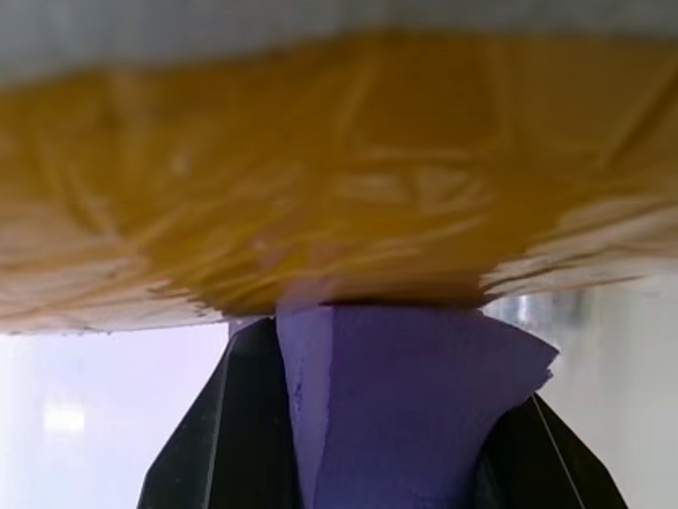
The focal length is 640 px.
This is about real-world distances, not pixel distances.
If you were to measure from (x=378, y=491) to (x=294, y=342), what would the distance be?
0.060 feet

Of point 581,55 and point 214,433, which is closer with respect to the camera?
point 581,55

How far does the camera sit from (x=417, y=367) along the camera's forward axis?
0.216 feet

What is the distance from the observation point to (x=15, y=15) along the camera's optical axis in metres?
0.040

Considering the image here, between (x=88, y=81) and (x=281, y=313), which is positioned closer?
(x=88, y=81)

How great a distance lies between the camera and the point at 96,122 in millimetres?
46

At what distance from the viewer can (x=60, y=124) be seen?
0.046 meters

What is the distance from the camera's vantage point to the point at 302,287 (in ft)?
0.214

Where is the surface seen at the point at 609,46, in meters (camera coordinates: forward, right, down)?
(0.043, 0.017, -0.013)

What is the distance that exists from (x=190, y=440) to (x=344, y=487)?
17 millimetres

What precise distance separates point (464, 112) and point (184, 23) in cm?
2.0

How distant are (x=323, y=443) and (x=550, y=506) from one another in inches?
0.93

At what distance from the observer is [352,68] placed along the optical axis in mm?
43

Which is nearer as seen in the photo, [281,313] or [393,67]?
[393,67]

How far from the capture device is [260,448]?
6.6cm

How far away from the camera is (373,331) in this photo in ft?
0.211

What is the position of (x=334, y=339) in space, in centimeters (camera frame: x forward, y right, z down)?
(6.3, 0.0, 0.8)

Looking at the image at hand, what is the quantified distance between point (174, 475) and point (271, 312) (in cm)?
2.2

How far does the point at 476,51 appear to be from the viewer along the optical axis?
4.2 centimetres

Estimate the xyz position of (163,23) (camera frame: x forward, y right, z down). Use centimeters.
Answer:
(4.1, -1.1, -1.5)
